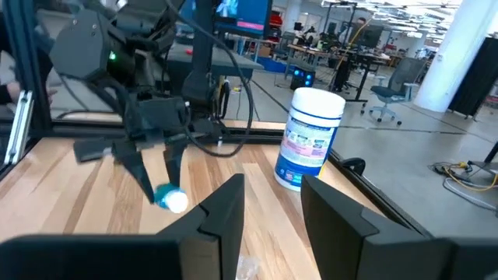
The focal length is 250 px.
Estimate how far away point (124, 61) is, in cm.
30.6
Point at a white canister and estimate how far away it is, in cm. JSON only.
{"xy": [317, 108], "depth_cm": 49.0}
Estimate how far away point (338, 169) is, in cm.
69.8
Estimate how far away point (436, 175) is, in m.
2.91
